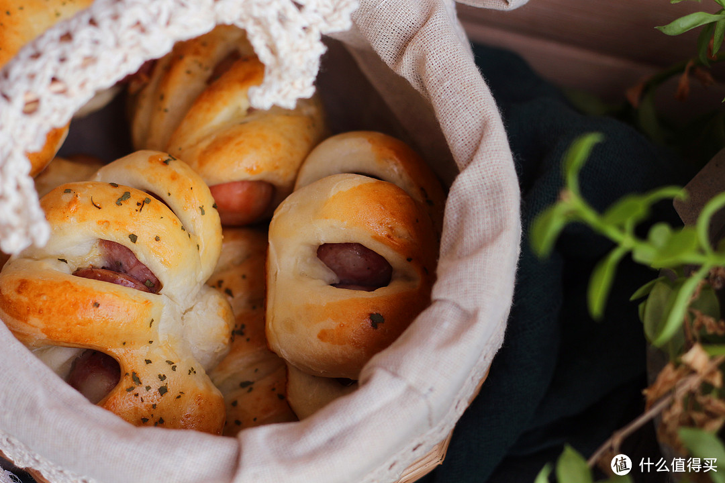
What is the longest dimension of the exposed sausage in dough at x=121, y=269 (cm)? Leave out the unit.
2.8

Any idea how wide the braided bread dough at x=308, y=281 is (cm)? Leave out the unit.
5.7

the depth at the braided bread dough at x=308, y=281 (cm)? Leave out the unit.
24.8

